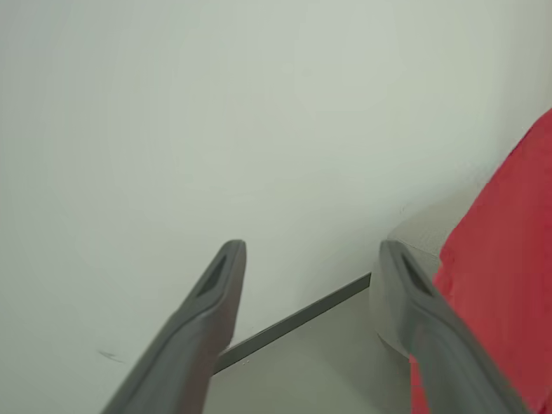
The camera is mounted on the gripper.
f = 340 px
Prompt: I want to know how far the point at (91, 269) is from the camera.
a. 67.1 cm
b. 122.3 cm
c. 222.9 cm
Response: a. 67.1 cm

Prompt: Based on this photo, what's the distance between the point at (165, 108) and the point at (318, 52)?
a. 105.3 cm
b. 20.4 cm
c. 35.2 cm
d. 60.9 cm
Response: c. 35.2 cm

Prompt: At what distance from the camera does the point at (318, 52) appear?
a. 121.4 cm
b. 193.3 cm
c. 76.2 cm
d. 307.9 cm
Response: c. 76.2 cm

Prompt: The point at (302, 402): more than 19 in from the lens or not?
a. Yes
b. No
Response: a. Yes

